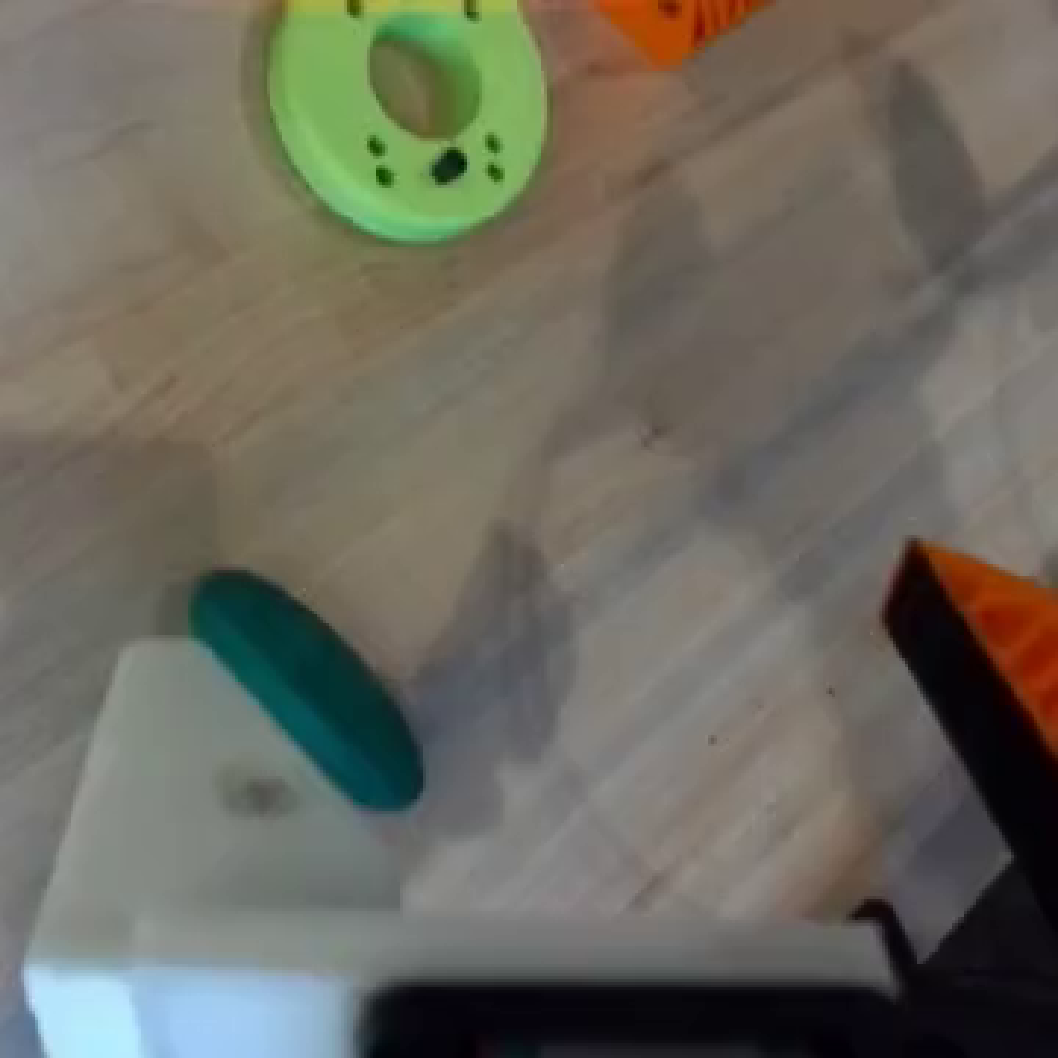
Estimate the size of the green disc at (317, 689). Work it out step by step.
Actual size ≈ 8.8 cm
Edge pixels: (212, 573), (416, 797)
Apparent size = √((416 - 212)² + (797 - 573)²) = 303 px
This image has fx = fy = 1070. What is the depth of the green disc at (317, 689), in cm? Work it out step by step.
Depth = focal length · actual size / apparent size = 1070 · 8.8 / 303 = 31.1 cm
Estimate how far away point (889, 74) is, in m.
0.429
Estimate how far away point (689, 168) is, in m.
0.385
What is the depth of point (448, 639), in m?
0.340
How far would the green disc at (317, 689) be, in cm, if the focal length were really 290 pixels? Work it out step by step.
Depth = focal length · actual size / apparent size = 290 · 8.8 / 303 = 8.4 cm
